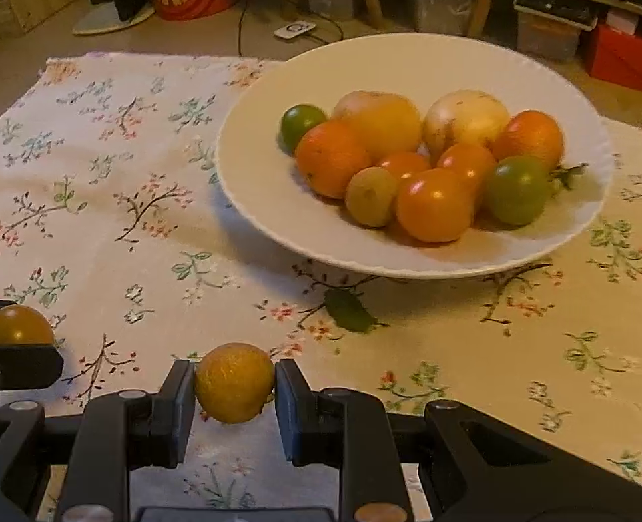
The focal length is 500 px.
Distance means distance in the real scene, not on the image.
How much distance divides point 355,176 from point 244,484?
138 mm

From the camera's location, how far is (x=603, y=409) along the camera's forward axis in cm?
18.2

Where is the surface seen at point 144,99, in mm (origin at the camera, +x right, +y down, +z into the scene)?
(-133, -126, 351)

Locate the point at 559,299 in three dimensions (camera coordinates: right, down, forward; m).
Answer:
(0.115, 0.018, 0.218)

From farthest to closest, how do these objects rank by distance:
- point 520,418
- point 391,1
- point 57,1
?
point 57,1 > point 391,1 > point 520,418

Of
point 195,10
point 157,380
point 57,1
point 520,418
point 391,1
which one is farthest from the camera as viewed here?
point 57,1

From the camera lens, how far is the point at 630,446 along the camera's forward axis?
0.556ft

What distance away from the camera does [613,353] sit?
19.8cm

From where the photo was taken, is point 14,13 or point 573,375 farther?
point 14,13

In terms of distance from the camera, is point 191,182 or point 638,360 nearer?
point 638,360

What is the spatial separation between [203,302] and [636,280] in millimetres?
224

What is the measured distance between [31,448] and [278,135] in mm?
231

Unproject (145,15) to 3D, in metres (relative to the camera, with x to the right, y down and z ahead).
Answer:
(-0.481, -0.713, 1.238)

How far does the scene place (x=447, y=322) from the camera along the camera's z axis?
215 mm

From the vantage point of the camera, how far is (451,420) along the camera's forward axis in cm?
8.8

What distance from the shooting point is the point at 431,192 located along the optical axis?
0.640 feet

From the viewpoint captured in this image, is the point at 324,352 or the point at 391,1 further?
the point at 391,1

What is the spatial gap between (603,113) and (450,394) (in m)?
0.90

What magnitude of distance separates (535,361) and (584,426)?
0.122ft

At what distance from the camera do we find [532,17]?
90.9cm

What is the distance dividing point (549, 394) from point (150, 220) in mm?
223

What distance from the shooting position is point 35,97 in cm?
37.7

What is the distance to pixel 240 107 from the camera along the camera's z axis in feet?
0.90
